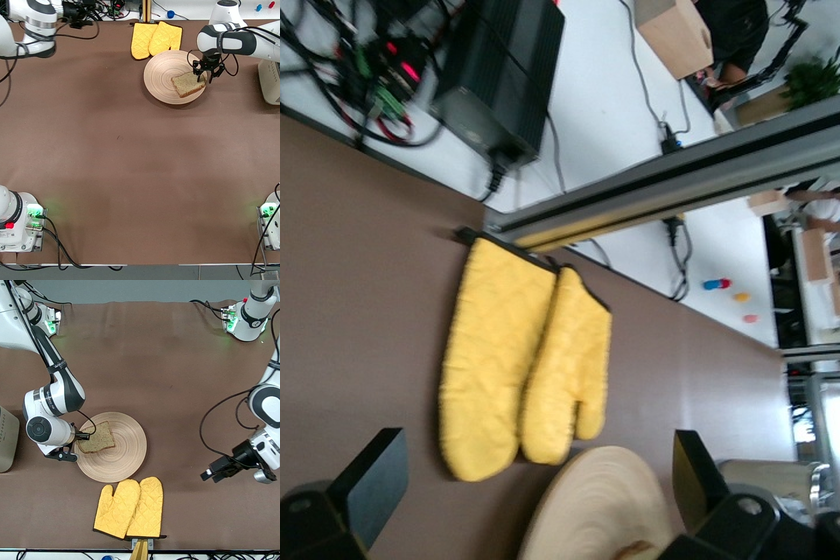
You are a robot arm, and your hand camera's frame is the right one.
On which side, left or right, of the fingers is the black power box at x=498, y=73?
left

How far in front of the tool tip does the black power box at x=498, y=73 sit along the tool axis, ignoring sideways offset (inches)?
13.1 inches

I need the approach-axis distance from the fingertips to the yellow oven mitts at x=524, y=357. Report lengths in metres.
0.313 metres

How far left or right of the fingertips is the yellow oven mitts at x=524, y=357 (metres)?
left by 0.037 metres

